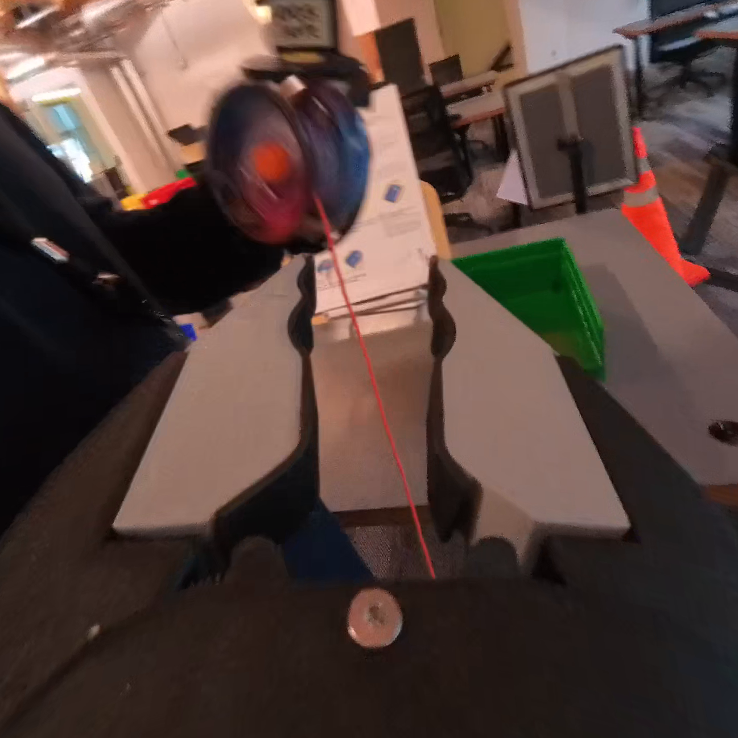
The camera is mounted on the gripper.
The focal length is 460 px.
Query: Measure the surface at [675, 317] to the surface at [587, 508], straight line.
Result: About 0.732 m.
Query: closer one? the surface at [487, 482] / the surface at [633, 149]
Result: Should be the surface at [487, 482].
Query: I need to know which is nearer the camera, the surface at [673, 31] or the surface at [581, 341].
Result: the surface at [581, 341]
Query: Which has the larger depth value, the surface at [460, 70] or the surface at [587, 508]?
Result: Probably the surface at [460, 70].
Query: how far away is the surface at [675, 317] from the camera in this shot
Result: It's 0.662 m away.
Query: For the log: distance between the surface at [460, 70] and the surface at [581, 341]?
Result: Estimated: 4.907 m.
